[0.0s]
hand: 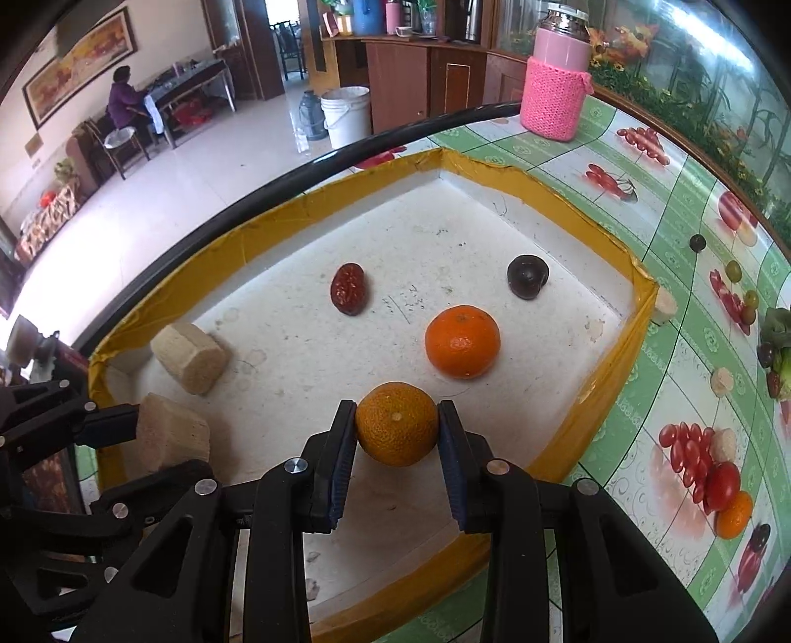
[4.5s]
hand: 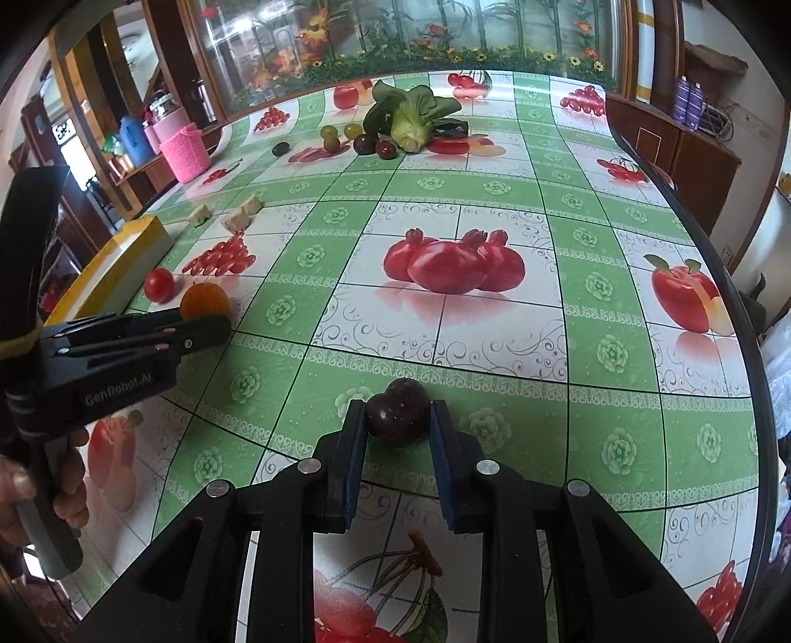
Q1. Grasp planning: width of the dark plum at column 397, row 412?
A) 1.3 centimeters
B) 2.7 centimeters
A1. B) 2.7 centimeters

